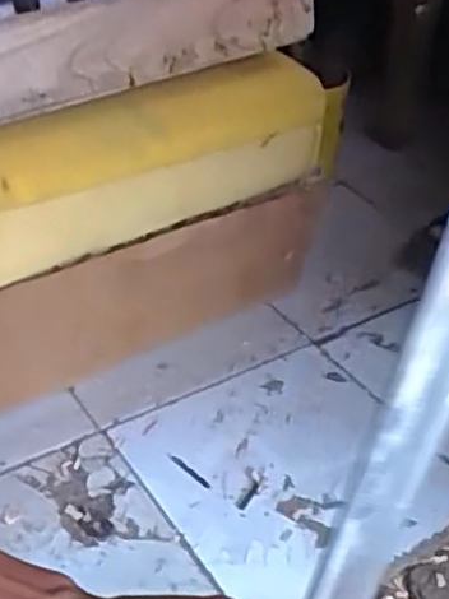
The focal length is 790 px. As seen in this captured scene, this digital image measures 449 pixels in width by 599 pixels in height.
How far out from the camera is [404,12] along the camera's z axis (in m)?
1.251

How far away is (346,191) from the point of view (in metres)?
1.259

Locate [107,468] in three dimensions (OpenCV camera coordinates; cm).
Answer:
(-12.1, 17.6, 80.6)

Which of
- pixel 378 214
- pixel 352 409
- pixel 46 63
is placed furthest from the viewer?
pixel 378 214

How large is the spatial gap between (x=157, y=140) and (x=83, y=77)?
10.2 centimetres

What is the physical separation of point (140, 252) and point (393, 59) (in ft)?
2.171

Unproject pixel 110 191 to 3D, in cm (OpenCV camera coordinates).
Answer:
(-11.2, -10.4, 77.7)

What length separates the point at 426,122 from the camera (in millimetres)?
1312

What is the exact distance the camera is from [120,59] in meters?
0.737

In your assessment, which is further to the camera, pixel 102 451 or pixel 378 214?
pixel 378 214

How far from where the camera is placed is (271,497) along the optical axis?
787 millimetres

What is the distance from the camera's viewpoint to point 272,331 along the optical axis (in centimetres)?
99.3

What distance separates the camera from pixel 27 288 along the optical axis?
788 millimetres

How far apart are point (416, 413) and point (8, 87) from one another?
0.528m

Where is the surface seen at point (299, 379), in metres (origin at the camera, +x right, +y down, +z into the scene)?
(0.088, 0.094, 0.931)

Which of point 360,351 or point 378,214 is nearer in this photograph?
point 360,351

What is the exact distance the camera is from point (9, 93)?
0.689 m

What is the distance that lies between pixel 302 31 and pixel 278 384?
15.08 inches

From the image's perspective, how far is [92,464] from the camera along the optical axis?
809 millimetres

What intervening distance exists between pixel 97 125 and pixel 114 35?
0.086m

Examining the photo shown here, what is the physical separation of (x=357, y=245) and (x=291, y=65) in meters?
0.368

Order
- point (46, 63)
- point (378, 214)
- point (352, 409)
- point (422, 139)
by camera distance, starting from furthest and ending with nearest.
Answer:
point (422, 139)
point (378, 214)
point (352, 409)
point (46, 63)

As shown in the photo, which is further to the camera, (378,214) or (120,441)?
(378,214)
